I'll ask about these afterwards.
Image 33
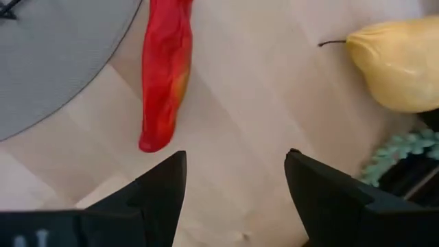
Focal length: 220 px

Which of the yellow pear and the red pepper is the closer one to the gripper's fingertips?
the red pepper
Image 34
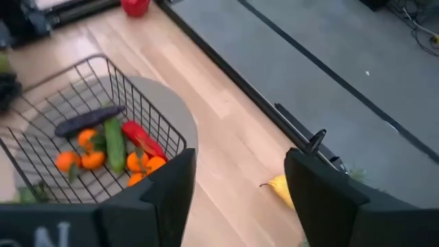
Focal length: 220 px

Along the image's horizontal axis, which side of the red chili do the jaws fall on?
right
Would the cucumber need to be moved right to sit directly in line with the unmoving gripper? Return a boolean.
true
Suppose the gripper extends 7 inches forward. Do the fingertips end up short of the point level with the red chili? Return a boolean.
true
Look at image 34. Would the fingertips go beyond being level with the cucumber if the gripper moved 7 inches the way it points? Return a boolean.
false
